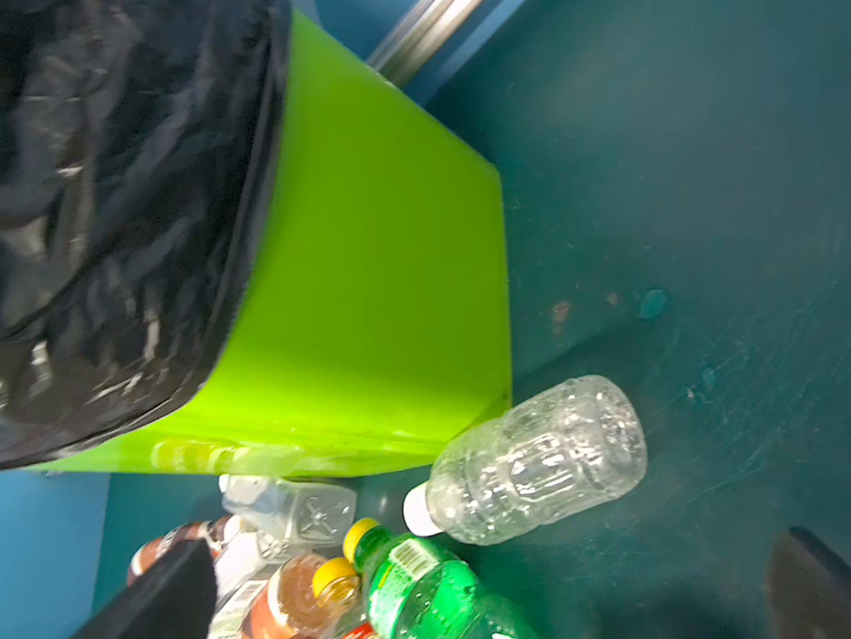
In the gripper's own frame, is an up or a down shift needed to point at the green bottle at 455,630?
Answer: down
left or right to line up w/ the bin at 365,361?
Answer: left
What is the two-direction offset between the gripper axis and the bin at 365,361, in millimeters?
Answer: 59 millimeters to the left / 114 millimeters down
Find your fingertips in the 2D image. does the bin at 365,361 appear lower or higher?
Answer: higher
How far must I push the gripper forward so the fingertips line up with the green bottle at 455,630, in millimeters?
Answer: roughly 130 millimeters
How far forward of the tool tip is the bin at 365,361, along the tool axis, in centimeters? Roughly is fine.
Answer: roughly 20 centimeters
